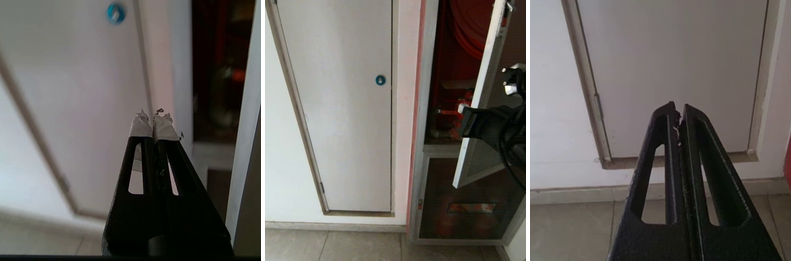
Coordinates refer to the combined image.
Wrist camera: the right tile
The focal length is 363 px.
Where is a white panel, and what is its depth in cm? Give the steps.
Location: (673, 38)
Edges: (584, 44), (761, 44)
Size in pixels = 761 - 584 = 177 px
Actual size ≈ 50.4 cm
Depth = focal length × actual size / size in pixels = 363 × 50.4 / 177 = 103.4 cm
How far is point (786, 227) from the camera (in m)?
1.28
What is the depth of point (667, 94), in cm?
114.7
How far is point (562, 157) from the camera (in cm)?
130.4
